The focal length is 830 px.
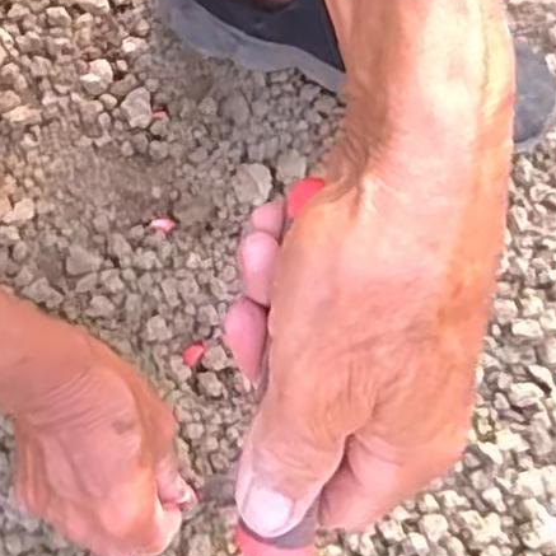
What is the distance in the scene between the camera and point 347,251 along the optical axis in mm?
209

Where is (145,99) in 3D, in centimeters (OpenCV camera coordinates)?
(-9.3, -12.5, 57.0)

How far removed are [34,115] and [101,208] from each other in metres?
0.083

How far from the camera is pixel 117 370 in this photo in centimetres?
44.7

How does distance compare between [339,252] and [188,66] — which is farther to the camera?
[188,66]

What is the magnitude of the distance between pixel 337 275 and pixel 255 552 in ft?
0.343

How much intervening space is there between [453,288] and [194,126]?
392 millimetres

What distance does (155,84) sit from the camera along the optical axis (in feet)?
1.889

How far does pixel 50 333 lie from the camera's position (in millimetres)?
413

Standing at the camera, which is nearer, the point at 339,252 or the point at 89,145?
the point at 339,252

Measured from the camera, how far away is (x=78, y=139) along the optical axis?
0.564m

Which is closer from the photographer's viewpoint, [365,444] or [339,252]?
[339,252]

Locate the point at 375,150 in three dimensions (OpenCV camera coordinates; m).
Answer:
(0.024, -0.032, 0.208)

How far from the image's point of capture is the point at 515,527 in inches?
21.69

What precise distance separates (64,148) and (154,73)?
0.276 ft

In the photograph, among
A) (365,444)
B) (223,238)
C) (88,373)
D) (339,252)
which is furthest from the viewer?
(223,238)

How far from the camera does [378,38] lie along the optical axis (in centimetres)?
21.1

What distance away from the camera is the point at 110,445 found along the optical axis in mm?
440

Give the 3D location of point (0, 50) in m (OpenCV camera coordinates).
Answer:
(-0.196, -0.160, 0.558)

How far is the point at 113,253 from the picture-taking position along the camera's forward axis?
547 millimetres

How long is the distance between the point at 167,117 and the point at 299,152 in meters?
0.096

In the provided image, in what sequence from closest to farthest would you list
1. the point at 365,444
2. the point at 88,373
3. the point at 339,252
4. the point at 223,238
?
the point at 339,252 → the point at 365,444 → the point at 88,373 → the point at 223,238

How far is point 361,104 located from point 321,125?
36.9cm
